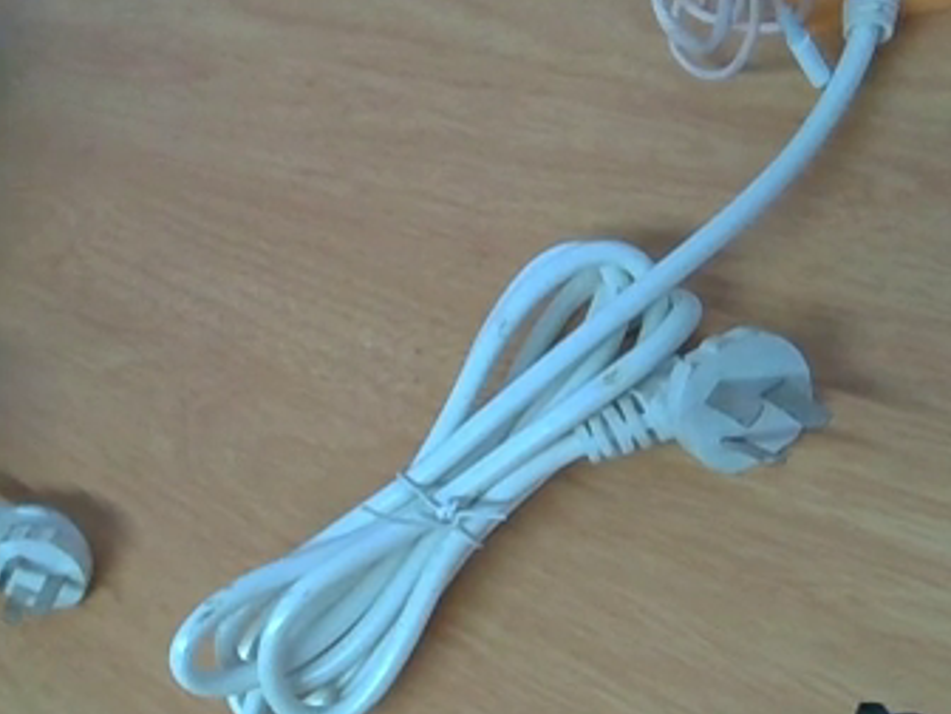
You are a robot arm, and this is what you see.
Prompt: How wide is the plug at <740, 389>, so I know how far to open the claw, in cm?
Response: 3.5 cm

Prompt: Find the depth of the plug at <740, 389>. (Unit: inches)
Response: 10.3 in

